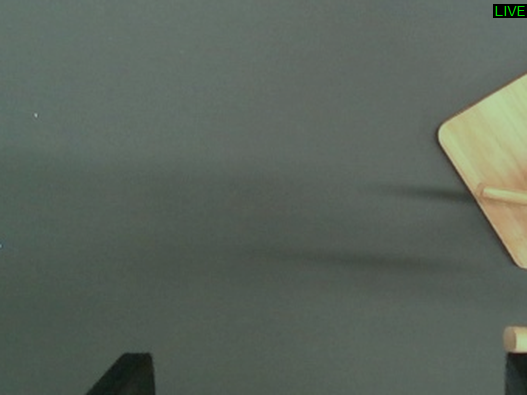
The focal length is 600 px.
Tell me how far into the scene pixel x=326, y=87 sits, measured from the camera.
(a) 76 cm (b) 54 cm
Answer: (b) 54 cm
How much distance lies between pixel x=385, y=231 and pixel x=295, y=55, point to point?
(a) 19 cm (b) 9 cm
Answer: (a) 19 cm
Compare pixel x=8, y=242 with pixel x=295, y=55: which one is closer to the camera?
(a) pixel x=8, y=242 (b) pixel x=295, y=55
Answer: (b) pixel x=295, y=55
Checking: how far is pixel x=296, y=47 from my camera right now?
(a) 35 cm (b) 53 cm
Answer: (b) 53 cm
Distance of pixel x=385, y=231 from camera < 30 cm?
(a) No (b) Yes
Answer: (a) No
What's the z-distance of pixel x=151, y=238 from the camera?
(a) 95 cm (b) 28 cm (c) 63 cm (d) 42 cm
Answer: (c) 63 cm
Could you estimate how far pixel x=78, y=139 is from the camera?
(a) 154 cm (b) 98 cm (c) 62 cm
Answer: (c) 62 cm
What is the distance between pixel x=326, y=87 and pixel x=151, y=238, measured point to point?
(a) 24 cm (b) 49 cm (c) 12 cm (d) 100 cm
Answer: (a) 24 cm
